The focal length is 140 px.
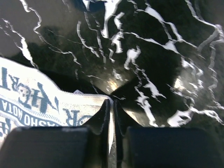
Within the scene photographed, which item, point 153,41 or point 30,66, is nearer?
point 153,41

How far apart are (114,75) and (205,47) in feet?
0.276

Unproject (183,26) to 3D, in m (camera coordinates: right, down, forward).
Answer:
(0.058, -0.049, 0.112)

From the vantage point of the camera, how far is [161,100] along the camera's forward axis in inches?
5.34

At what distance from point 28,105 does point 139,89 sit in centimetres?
15.9

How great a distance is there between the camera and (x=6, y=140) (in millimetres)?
33

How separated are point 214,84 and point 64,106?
0.162 meters

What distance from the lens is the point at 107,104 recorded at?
0.133 m

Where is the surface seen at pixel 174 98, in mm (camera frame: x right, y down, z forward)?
(59, 13, 131)

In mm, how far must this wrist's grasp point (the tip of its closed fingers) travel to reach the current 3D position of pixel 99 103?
16

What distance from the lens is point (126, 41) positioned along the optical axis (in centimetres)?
13.0

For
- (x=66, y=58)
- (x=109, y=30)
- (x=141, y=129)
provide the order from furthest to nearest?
(x=66, y=58) → (x=109, y=30) → (x=141, y=129)

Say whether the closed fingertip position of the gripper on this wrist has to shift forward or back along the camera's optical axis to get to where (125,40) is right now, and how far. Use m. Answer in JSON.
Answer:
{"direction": "back", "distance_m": 0.019}

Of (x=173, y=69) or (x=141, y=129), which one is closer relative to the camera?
(x=141, y=129)

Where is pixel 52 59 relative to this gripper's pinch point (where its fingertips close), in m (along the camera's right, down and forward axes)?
(-0.072, -0.051, 0.014)

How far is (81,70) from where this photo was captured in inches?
6.10

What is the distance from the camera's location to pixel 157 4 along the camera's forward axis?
114 millimetres

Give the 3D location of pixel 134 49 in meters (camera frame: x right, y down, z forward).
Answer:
(0.020, -0.034, 0.130)

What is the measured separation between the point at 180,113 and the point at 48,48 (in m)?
0.162

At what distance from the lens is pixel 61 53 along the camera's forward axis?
0.158 m

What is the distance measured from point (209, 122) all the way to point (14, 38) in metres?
0.241

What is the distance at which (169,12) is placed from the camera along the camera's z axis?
4.43 inches

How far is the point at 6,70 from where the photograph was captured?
0.190 m

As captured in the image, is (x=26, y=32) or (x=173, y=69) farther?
(x=26, y=32)

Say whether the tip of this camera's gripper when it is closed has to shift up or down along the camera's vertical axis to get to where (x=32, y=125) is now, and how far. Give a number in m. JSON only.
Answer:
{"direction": "down", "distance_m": 0.040}

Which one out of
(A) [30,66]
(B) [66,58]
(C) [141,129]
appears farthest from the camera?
(A) [30,66]

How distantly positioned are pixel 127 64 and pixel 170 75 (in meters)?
0.041
